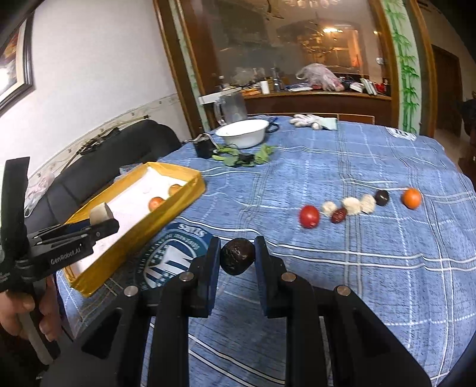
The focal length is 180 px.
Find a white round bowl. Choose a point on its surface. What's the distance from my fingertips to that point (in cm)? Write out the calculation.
Where the fingertips would meet: at (237, 246), depth ≈ 12.9 cm
White round bowl: at (247, 133), depth ≈ 44.6 cm
Ahead = object depth − fingertip depth = 44.6 − 12.9 = 31.7 cm
Right of the fingertips ≈ 2.8 cm
Down from the fingertips ≈ -19.6 cm
Total distance = √(ahead² + right² + down²) = √(31.7² + 2.8² + (-19.6)²) = 37.4 cm
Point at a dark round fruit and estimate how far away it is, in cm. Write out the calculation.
Position in the image: (237, 254)
Edge pixels: (225, 244), (248, 267)
Size in the image = √((248 − 225)² + (267 − 244)²) = 33 px
True size ≈ 2.1 cm
Depth = focal length × true size / size in the image = 180 × 2.1 / 33 = 11.5 cm
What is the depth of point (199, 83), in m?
1.13
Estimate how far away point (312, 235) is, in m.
0.22
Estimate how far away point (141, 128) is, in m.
1.12
